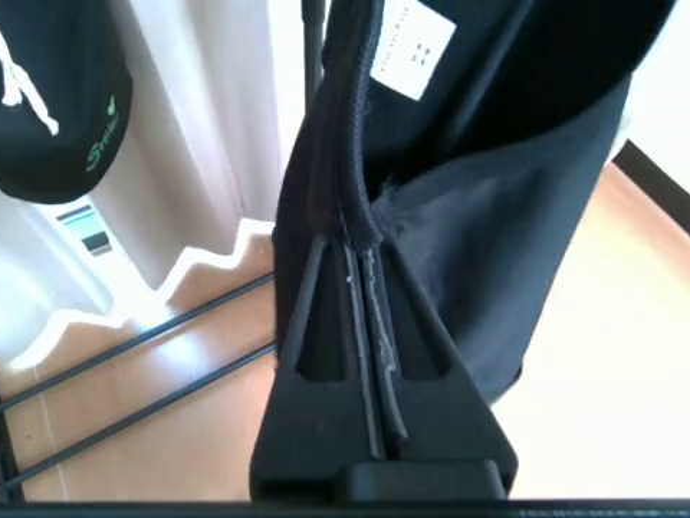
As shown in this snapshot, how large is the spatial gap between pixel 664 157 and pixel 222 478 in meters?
1.388

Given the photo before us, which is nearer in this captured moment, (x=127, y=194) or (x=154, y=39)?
(x=154, y=39)

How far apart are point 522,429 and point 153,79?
0.982 m

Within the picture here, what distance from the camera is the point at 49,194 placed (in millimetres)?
567

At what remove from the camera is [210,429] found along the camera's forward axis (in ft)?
3.270

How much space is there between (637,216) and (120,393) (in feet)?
4.644

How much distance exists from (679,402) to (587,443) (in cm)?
24.8

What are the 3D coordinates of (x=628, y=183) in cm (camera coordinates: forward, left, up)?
(139.2, -82.1, 21.9)

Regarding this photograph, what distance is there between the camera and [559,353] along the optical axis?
43.98 inches

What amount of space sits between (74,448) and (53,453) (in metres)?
0.044

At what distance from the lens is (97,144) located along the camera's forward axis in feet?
1.835

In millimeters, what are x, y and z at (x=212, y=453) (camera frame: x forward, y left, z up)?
(972, 280, -411)

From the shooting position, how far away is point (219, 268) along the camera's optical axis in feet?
3.928

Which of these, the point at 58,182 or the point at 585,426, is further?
the point at 585,426

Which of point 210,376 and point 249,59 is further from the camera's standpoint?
point 210,376

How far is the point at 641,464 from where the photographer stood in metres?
1.003

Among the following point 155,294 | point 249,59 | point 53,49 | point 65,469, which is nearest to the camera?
point 53,49

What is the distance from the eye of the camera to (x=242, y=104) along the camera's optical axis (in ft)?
2.888

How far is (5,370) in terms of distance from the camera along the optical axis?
3.373 ft

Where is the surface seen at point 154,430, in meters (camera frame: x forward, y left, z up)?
(0.987, 0.411, -0.370)

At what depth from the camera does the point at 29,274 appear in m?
0.915

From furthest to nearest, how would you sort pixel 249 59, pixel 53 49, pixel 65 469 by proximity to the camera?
pixel 65 469 > pixel 249 59 > pixel 53 49

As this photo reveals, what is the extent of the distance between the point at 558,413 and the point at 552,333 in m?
0.191
